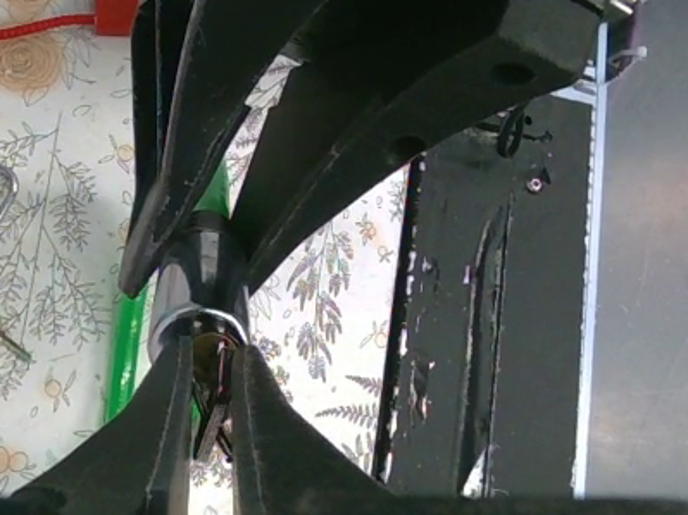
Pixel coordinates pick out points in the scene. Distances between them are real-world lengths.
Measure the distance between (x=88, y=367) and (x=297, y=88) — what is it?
22.5cm

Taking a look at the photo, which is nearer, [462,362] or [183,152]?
[183,152]

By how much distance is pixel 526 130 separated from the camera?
0.492 metres

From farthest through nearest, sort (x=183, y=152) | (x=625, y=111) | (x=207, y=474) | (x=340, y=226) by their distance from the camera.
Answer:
(x=625, y=111) > (x=340, y=226) > (x=207, y=474) > (x=183, y=152)

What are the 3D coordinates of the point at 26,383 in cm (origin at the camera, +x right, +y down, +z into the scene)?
(-15.8, 6.3, 35.1)

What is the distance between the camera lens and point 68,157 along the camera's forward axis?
1.251 ft

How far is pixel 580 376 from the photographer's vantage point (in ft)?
1.565

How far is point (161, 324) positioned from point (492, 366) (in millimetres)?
334

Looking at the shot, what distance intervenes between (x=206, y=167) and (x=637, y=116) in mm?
441

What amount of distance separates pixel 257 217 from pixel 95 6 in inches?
10.29

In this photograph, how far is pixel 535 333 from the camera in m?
0.470

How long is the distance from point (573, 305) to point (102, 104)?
30.9 centimetres

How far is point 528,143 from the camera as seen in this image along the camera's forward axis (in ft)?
1.619

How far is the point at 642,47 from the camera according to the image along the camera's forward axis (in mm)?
546

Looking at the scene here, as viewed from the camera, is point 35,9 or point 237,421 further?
point 35,9

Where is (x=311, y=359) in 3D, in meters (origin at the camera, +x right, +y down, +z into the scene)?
(-0.019, 0.056, 0.414)

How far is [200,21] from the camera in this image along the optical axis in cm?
13.6

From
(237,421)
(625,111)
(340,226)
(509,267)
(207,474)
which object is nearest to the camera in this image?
(237,421)

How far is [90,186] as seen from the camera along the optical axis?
383 millimetres

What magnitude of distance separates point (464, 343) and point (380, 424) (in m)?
0.072

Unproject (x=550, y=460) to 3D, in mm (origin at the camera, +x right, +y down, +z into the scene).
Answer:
(119, 119, 457)

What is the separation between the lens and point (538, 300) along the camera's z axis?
47.6 cm
